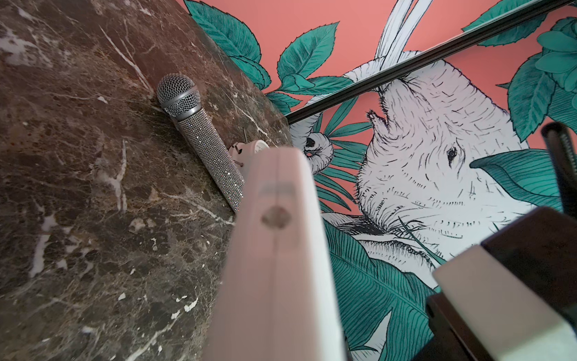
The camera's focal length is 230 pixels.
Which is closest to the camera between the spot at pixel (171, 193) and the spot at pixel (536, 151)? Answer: the spot at pixel (171, 193)
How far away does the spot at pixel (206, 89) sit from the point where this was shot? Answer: 0.412 m
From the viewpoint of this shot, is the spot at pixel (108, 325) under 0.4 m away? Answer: yes
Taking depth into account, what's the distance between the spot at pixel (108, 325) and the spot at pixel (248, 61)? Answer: 0.607 m
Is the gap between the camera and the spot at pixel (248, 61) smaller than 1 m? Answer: yes
